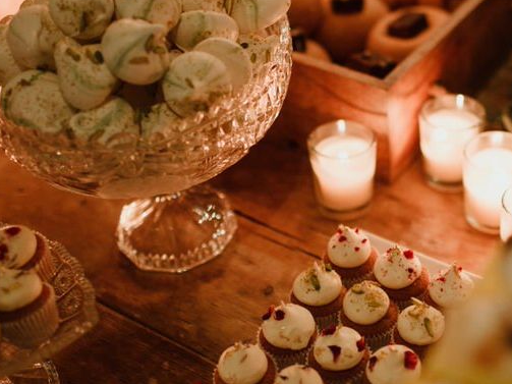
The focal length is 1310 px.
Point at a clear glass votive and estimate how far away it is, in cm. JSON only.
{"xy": [493, 175], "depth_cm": 89.5}
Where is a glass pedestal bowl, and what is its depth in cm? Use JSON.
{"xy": [157, 167], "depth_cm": 79.9}
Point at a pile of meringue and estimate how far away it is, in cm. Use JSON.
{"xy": [132, 38], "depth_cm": 76.9}
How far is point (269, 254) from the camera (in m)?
0.93
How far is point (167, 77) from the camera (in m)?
0.78
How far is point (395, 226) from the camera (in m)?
0.94
